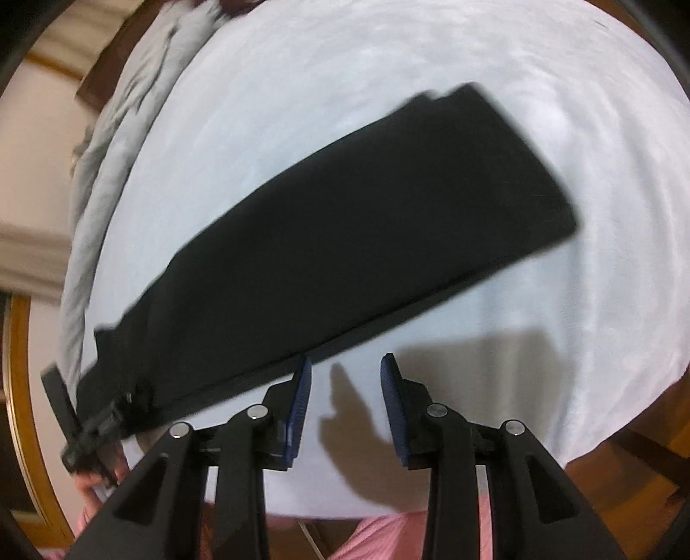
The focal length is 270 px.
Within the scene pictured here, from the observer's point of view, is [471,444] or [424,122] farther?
[424,122]

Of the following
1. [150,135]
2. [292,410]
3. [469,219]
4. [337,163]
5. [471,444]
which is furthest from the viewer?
[150,135]

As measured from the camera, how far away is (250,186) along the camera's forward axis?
0.22m

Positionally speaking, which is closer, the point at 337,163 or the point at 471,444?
the point at 471,444

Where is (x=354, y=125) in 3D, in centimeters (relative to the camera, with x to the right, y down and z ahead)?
(0.7, -13.2, 17.4)

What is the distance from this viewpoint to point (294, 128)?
207 mm

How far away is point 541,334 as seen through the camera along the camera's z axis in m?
0.11

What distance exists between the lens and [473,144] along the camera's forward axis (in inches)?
5.13

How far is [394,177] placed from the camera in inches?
5.84

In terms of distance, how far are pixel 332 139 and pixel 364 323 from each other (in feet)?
0.47

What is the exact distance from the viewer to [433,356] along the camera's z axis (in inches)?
5.16

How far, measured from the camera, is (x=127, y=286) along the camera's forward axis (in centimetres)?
36.0

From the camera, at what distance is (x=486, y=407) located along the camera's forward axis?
0.11 m

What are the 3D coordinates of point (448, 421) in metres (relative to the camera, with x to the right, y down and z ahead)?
(0.032, 0.039, 0.071)

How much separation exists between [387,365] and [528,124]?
172 millimetres

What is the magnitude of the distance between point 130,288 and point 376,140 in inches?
17.98

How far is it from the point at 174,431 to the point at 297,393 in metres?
0.05
